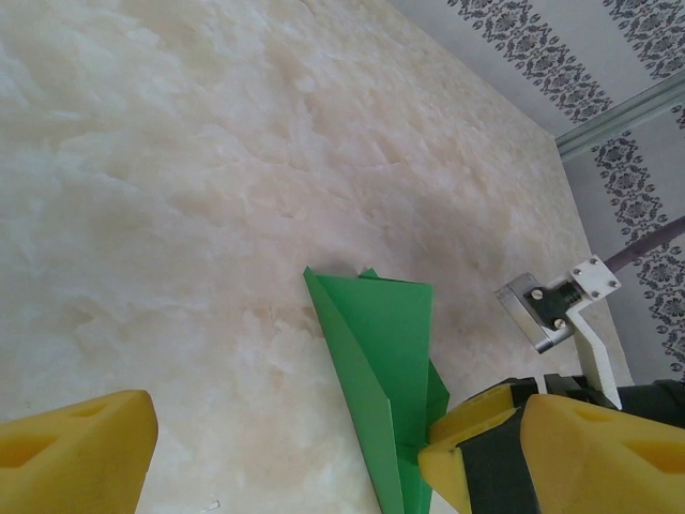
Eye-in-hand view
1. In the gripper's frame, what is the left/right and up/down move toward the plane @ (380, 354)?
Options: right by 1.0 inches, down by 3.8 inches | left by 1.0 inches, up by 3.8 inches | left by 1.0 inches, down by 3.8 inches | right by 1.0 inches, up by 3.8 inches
right by 1.0 inches, down by 3.8 inches
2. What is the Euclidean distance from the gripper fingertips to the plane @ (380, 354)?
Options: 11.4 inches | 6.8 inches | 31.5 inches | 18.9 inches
6.8 inches
